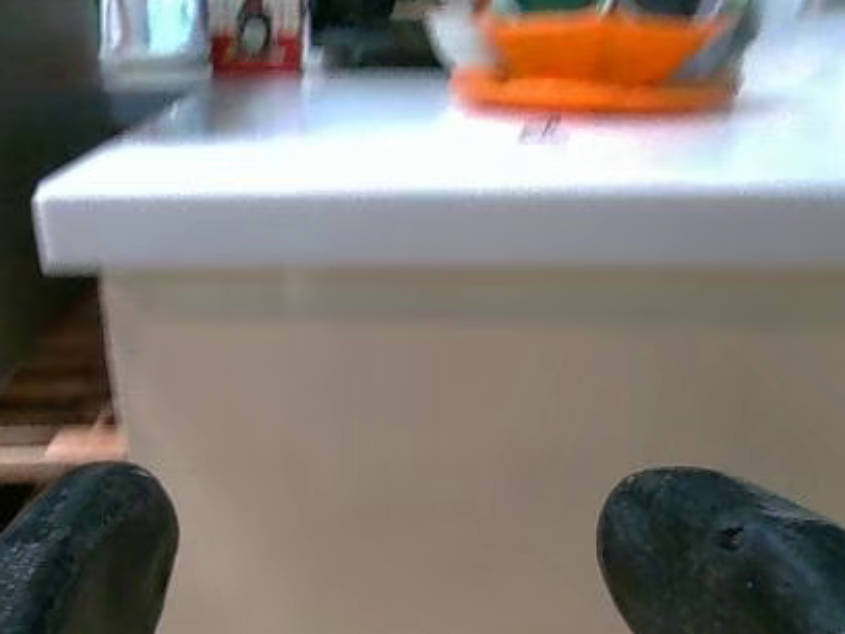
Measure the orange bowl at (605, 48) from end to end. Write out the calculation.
Actual span ≈ 12.8 cm
Opposite edges: (496, 48), (703, 48)
Apparent span = 703 - 496 = 207 px
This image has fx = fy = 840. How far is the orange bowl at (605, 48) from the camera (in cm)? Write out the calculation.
Depth = focal length * actual span / apparent span = 840 * 12.8 / 207 = 51.9 cm
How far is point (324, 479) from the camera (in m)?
0.460
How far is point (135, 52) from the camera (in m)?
0.923
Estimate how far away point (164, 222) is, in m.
0.386
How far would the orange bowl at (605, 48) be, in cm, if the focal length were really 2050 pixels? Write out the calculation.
Depth = focal length * actual span / apparent span = 2050 * 12.8 / 207 = 126.8 cm
